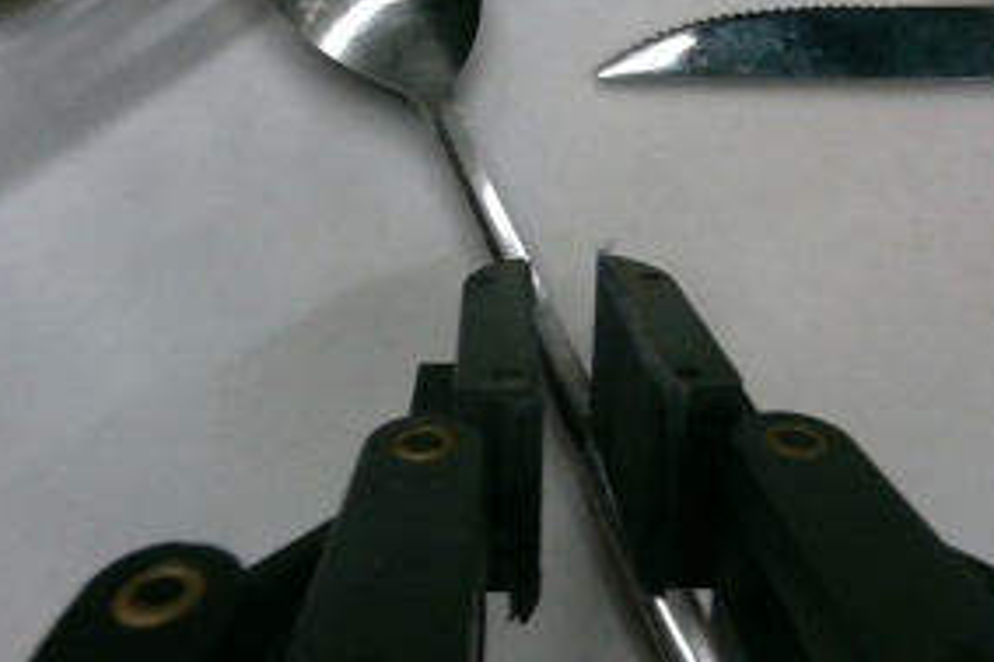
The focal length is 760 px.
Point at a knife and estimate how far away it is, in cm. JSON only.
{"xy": [813, 43], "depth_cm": 13.3}
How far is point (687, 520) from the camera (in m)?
0.075
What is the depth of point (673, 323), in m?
0.083
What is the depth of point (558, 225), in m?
0.124
